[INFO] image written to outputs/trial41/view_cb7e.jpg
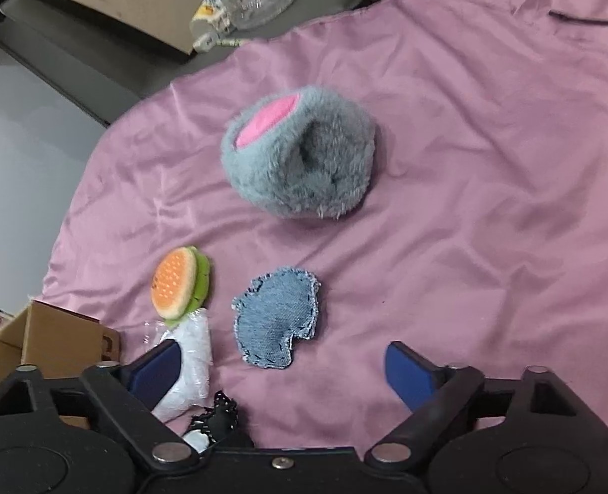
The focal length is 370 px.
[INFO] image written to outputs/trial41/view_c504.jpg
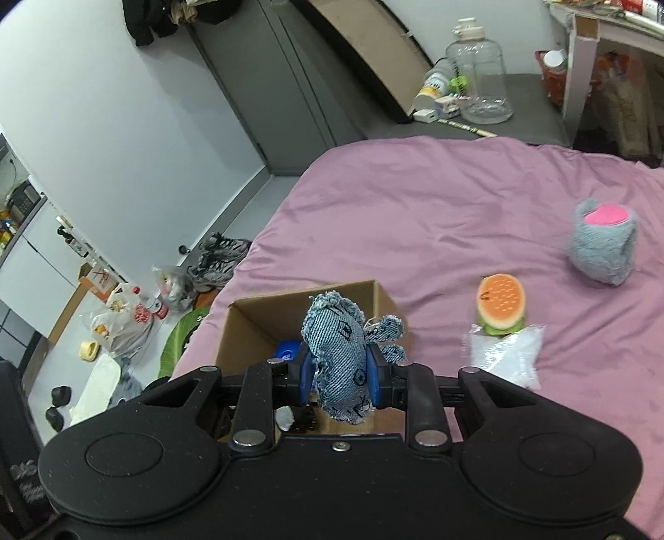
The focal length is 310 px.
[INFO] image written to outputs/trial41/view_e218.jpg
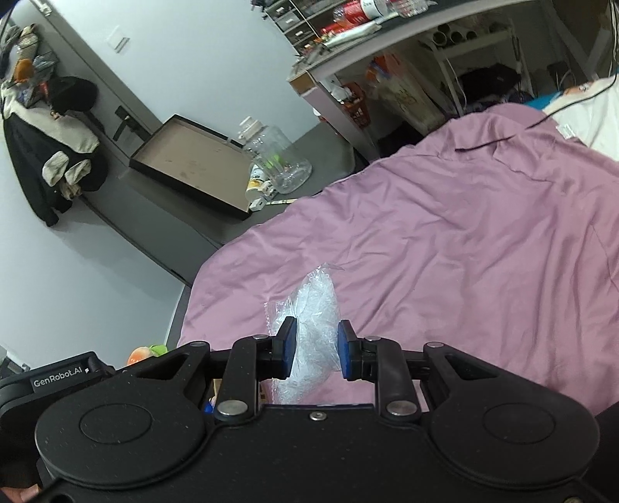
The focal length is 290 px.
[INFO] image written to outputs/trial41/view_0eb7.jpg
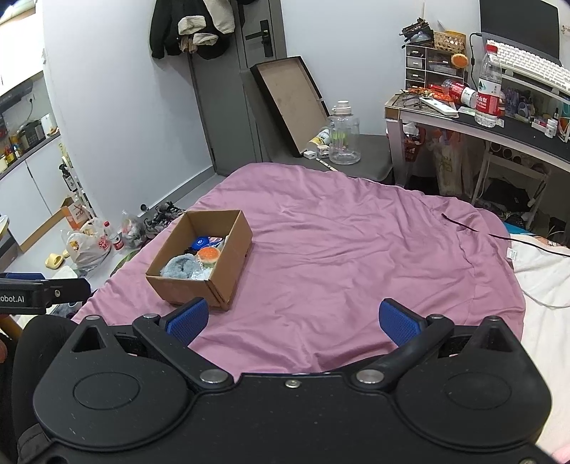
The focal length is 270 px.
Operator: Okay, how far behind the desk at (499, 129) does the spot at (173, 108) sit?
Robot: 38.4 inches
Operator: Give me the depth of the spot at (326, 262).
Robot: 20.7 inches
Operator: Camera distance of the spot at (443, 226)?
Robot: 22.0 inches
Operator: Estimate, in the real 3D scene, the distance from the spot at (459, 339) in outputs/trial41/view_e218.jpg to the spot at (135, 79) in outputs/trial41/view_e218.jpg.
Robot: 48.8 inches
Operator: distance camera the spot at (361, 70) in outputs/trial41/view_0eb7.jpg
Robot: 38.3 inches
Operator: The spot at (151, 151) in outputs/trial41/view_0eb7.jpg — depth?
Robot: 57.0 inches
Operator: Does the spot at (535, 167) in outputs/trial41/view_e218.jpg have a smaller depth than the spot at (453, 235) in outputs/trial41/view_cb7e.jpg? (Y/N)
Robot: N
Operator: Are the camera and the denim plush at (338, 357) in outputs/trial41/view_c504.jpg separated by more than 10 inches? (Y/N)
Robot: N
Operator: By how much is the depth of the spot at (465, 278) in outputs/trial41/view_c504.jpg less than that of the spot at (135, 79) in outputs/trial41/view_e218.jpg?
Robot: 18.6 inches
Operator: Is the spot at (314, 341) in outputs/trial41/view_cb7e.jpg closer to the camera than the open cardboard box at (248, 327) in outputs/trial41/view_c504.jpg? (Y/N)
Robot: Y
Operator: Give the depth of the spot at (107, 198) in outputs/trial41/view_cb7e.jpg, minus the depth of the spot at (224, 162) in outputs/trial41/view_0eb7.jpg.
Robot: -55.3 inches
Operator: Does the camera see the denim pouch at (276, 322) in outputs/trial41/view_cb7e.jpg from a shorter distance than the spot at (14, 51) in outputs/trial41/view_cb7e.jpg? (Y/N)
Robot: Y
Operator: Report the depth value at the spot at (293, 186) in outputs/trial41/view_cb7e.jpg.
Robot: 8.3 inches
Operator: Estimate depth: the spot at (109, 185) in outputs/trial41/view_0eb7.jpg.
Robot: 50.4 inches
